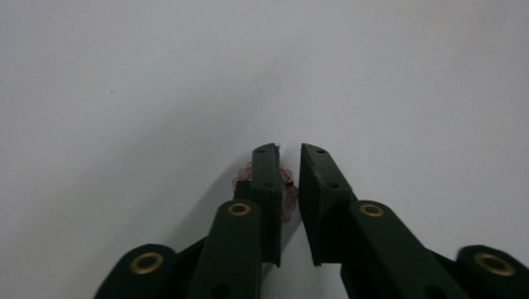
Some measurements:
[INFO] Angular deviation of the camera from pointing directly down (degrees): 22
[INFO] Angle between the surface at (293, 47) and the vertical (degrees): 90
